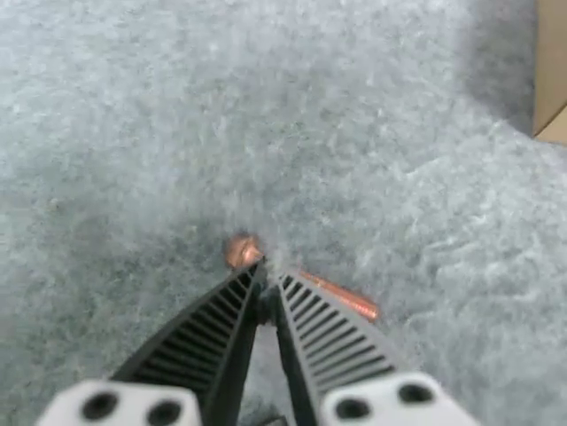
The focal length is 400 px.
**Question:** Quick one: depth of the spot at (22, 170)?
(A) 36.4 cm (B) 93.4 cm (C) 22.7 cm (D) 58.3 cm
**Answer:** (C) 22.7 cm

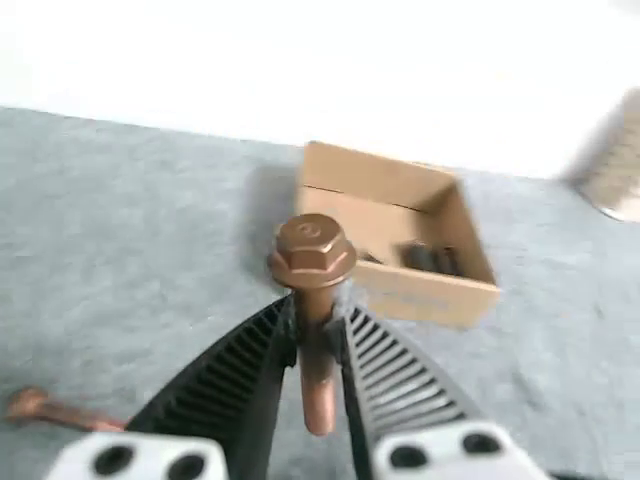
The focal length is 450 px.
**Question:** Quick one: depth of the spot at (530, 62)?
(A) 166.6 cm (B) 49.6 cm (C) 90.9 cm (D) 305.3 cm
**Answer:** (B) 49.6 cm

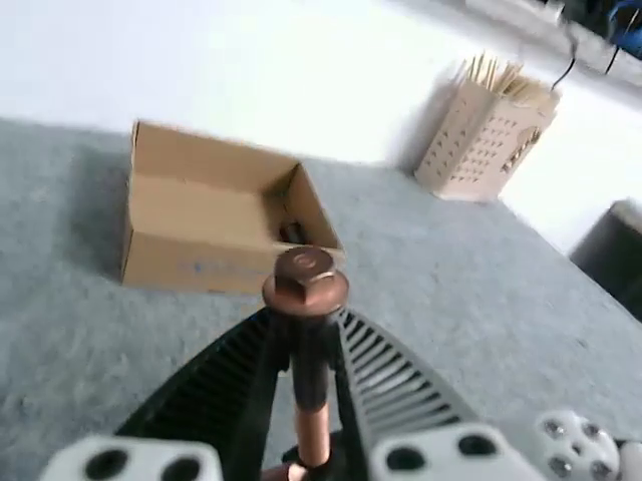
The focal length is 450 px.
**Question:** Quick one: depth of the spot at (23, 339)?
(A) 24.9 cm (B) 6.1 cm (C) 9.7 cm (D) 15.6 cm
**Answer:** (A) 24.9 cm

